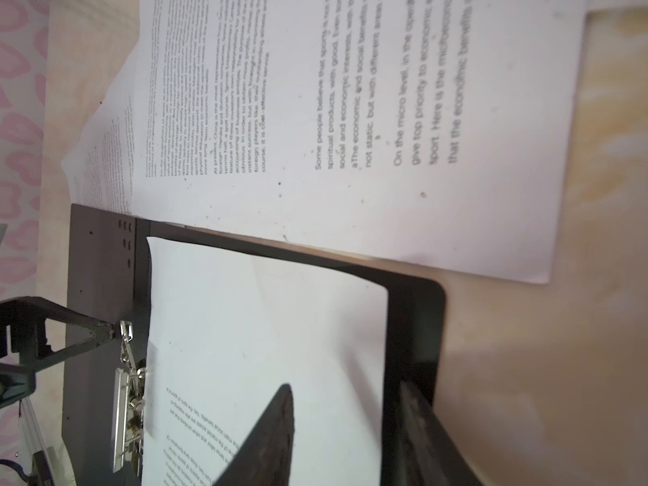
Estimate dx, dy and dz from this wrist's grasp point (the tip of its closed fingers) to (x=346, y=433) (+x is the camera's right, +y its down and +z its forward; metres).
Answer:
(0.002, 0.020, 0.013)

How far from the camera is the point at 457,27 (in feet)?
0.28

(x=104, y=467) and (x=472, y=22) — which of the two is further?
(x=104, y=467)

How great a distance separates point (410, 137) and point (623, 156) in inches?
2.28

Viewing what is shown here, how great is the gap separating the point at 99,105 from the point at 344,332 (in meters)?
0.39

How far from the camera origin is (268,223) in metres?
0.14

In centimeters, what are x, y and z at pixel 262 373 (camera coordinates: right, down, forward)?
(-3.1, 6.2, 14.1)

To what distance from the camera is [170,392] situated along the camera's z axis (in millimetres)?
203

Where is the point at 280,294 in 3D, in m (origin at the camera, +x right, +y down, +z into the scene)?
(-0.020, 0.023, 0.132)

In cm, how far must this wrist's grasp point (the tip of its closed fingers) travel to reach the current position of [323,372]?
2.2

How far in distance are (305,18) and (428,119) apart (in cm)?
8.0

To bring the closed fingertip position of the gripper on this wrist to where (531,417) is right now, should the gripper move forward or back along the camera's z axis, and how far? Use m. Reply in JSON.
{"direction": "back", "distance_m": 0.020}

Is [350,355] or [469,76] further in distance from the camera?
[350,355]

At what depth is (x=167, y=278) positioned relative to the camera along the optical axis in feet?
0.68

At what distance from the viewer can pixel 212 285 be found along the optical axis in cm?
16.9

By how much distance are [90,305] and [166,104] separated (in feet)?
0.78

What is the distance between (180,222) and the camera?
20.2 cm

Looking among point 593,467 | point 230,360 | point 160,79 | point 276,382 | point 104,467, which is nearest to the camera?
point 593,467

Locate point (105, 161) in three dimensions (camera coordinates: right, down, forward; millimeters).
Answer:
(-230, -81, 310)

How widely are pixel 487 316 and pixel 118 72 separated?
375 millimetres

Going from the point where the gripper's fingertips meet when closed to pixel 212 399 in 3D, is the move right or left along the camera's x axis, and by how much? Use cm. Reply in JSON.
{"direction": "left", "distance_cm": 7.3}

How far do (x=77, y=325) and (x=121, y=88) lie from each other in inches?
8.45

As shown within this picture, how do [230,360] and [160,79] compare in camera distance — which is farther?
[160,79]

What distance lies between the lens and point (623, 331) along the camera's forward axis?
0.06m

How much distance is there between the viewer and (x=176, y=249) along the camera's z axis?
0.20 meters

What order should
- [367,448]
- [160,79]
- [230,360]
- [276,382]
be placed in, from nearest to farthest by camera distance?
[367,448] < [276,382] < [230,360] < [160,79]

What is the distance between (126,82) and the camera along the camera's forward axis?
10.80 inches
